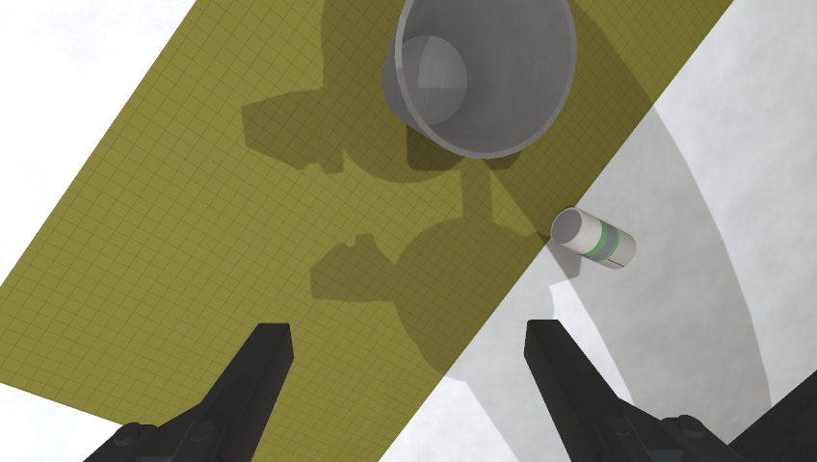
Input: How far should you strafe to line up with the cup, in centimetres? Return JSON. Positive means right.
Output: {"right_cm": 4.9}
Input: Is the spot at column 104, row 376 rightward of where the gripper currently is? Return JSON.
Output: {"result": false}
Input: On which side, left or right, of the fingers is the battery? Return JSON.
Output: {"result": "right"}
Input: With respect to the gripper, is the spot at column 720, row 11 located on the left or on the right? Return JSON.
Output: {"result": "right"}
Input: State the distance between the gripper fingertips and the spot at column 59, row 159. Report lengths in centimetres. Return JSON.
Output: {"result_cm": 23.7}
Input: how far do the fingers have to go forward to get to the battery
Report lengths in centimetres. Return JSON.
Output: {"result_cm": 17.1}
